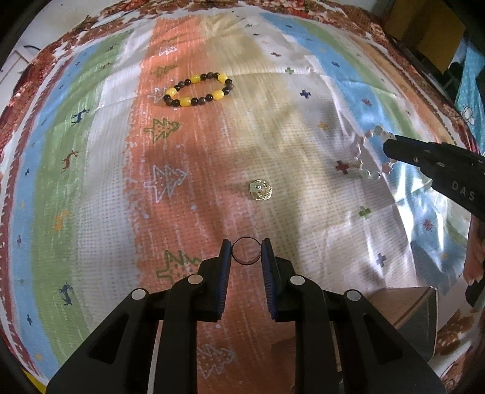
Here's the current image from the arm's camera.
1. need width of the small gold earring
2.2 centimeters.
2. Depth estimate for the small gold earring, please.
17.1 centimeters.
